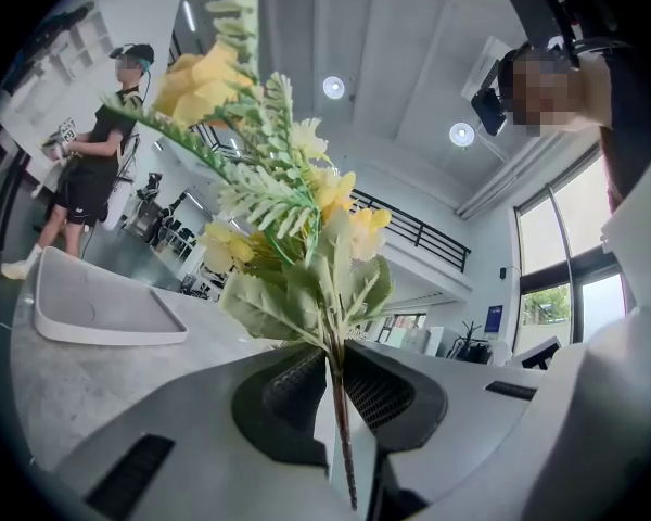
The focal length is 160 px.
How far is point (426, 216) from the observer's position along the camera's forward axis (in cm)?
306.4

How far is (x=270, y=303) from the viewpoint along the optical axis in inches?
3.89

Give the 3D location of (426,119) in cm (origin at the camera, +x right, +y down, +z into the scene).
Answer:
(214.6, -305.2, 252.1)

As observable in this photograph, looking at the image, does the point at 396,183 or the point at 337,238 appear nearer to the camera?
the point at 337,238

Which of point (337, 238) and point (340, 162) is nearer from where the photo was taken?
point (337, 238)

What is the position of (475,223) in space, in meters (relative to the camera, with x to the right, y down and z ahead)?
(3.464, -0.882, 2.920)

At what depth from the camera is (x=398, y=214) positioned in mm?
3076

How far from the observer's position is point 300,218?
102mm

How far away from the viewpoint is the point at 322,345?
0.10m

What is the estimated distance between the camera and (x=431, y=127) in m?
2.61

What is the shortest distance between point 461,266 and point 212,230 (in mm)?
3844

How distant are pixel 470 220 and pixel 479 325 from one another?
2568 millimetres

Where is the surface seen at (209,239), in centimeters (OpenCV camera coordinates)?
(-8.6, -1.6, 10.8)

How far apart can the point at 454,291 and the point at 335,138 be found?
14.607ft

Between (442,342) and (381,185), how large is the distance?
10.976 feet

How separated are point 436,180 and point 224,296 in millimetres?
4677

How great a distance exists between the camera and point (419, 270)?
2569 millimetres

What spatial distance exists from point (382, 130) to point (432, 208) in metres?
2.36

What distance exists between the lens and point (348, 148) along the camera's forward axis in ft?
12.00

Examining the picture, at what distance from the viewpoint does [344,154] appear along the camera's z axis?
3.66 metres

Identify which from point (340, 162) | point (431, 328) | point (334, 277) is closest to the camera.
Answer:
point (334, 277)

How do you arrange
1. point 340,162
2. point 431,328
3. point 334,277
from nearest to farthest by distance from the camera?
1. point 334,277
2. point 431,328
3. point 340,162

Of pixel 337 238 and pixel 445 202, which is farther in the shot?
pixel 445 202
